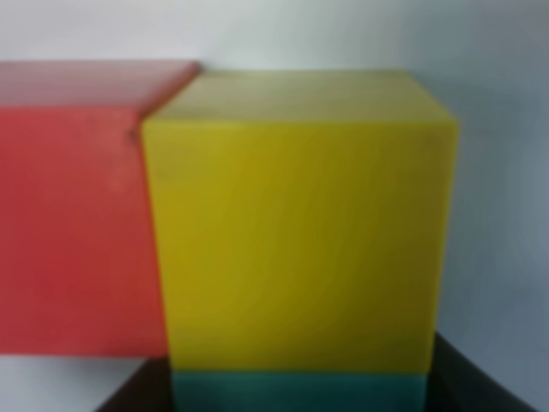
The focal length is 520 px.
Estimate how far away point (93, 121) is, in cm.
7.3
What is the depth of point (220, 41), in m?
0.102
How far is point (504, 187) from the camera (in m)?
0.110
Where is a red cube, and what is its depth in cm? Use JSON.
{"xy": [78, 223], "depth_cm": 8.0}
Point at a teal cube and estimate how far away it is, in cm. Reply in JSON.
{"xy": [299, 390], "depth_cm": 9.1}
